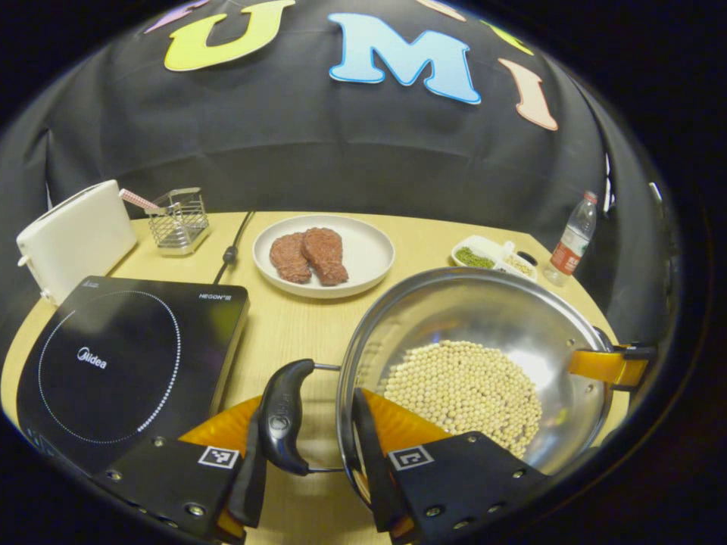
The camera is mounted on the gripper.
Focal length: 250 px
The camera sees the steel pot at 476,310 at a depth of 24 cm.
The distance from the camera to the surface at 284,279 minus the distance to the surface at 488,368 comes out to 8 cm.
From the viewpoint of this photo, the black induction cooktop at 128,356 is 12 cm away.
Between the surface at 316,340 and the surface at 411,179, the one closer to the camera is the surface at 316,340.
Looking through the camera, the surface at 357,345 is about 15 cm away.
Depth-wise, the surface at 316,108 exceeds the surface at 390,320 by 20 cm.
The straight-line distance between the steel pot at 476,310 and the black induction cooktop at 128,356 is 35 cm.
